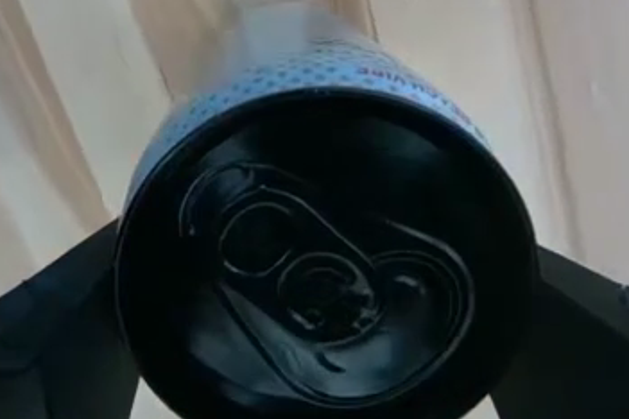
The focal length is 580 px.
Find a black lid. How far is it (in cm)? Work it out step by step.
Pixel: (327, 247)
Endpoints: (117, 269), (533, 269)
Size in pixels = 533 - 117 = 416 px
Real size ≈ 5.7 cm
Distance from the camera = focal length × real size / size in pixels = 580 × 5.7 / 416 = 7.9 cm
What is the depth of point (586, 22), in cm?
20.3
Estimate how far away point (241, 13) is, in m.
0.221
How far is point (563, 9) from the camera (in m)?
0.202
